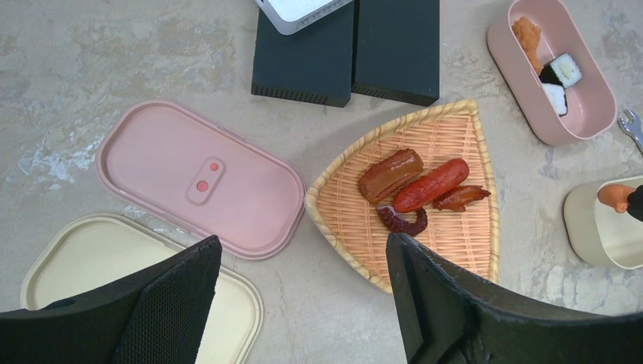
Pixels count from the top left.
Input: Would moving the gripper left in the camera's view bring it closer to the red sausage near (450, 174)?
Output: no
Input: If this photo were printed on thin paper and viewed from the back against a light, which side would the wicker tray near (438, 130) be on, right or left?
Output: left
Input: Which way must the camera pan, right or left, for the wicker tray near (438, 130) to leave the frame without ever passing the middle?
Output: left
